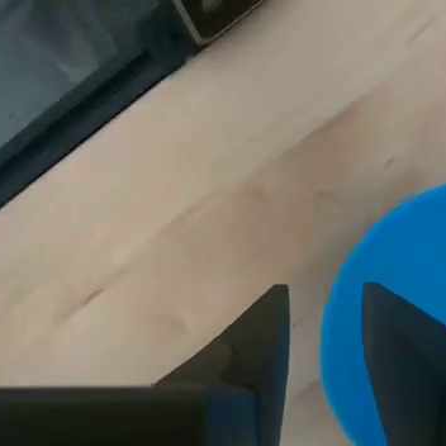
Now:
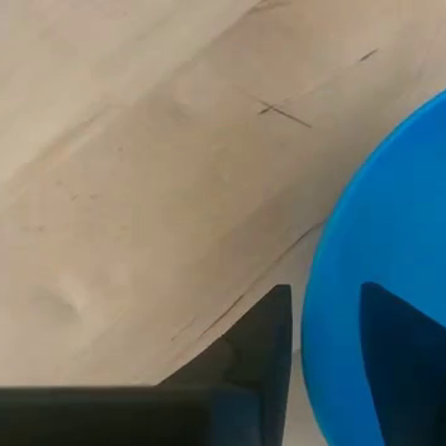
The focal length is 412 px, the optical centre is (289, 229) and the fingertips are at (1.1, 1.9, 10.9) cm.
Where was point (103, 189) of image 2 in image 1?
[208, 246]
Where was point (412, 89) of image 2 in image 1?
[420, 183]
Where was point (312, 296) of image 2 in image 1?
[329, 317]
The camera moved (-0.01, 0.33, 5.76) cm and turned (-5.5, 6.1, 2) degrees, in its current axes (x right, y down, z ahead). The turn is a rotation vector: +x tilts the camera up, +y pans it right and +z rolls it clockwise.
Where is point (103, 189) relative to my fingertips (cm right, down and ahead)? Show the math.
Match in image 1: (208, 246)
Lens distortion: small
Without the rotation = (208, 246) rotated by (5.5, -6.1, -2) degrees = (161, 210)
Disparity in x = 161 - 103 = 58 px
Pixels from centre = 161 - 289 = -128 px
Depth = (focal length * move right - pixels from centre * move ahead) / disparity = (412 * (-0.01) - (-128) * 5.76) / 58 = (-4.12 - (-737.28)) / 58 = 733.16 / 58 = 12.6 cm
Right of the camera = (x - centre x) * depth / focal length = (103 - 289) * 12.6 / 412 = -5.7 cm
Down from the camera = (y - centre y) * depth / focal length = (189 - 229) * 12.6 / 412 = -1.2 cm
Offset = (right, down, depth) - fingertips = (-5.7, -1.2, 12.6) - (1.1, 1.9, 10.9) = (-6.8, -3.1, 1.7) cm
Would the fingertips close on that exact spot? no
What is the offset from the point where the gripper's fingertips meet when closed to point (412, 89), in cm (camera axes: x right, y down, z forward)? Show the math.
Match in image 1: (420, 183)
Lens distortion: small
Without the rotation = (420, 183) rotated by (5.5, -6.1, -2) degrees = (372, 140)
Disparity in y = 140 - 89 = 51 px
Pixels from centre = 140 - 229 = -89 px
Depth = (focal length * move down - pixels from centre * move ahead) / disparity = (412 * 0.33 - (-89) * 5.76) / 51 = (135.96 - (-512.64)) / 51 = 648.6 / 51 = 12.7 cm
Right of the camera = (x - centre x) * depth / focal length = (412 - 289) * 12.7 / 412 = 3.8 cm
Down from the camera = (y - centre y) * depth / focal length = (89 - 229) * 12.7 / 412 = -4.3 cm
Offset = (right, down, depth) - fingertips = (3.8, -4.3, 12.7) - (1.1, 1.9, 10.9) = (2.7, -6.2, 1.8) cm
Would the fingertips close on that exact spot? no
